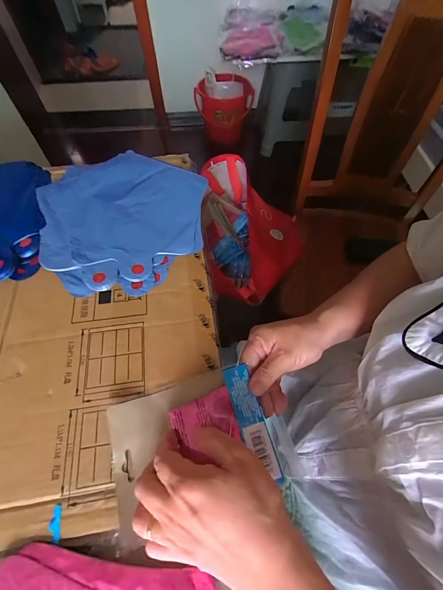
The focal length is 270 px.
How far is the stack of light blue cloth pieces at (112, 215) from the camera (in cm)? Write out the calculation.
Opposite edges: (36, 190), (207, 188)
True size ≈ 25.5 cm
Apparent size = √((207 − 36)² + (190 − 188)²) = 171 px
Distance from the camera = focal length × true size / apparent size = 270 × 25.5 / 171 = 40.3 cm
